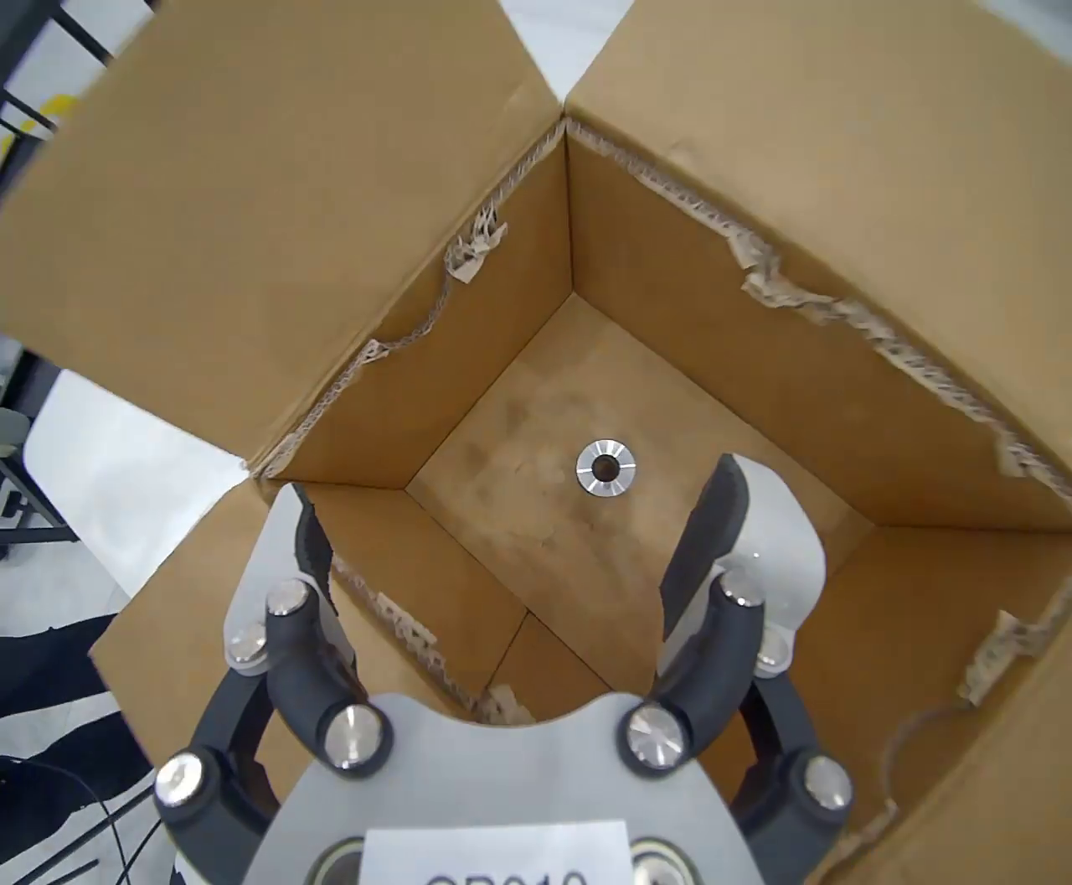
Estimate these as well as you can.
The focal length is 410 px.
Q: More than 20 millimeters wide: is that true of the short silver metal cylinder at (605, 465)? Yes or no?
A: yes
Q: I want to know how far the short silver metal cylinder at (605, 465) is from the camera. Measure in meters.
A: 0.316 meters
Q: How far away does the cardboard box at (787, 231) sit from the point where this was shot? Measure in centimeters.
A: 16.4 centimeters
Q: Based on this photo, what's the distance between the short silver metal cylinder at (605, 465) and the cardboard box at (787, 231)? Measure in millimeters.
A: 195 millimeters
